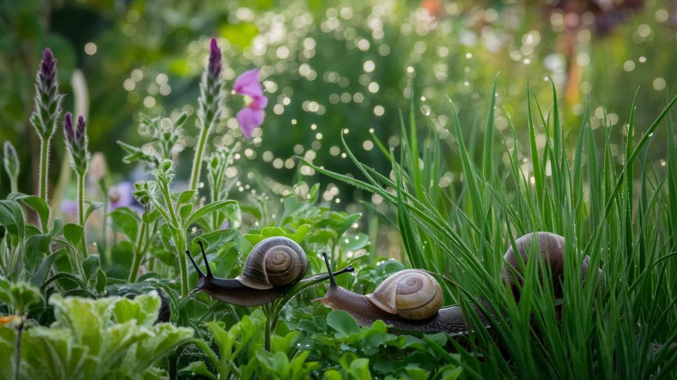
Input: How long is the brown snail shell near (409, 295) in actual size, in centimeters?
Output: 2.8
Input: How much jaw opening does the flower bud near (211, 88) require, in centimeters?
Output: 1.1
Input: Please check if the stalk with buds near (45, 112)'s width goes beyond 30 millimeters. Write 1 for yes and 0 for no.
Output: 0
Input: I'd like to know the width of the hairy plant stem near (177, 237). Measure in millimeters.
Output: 4
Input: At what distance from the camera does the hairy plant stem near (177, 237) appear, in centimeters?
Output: 38.8
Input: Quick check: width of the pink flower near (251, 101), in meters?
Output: 0.016
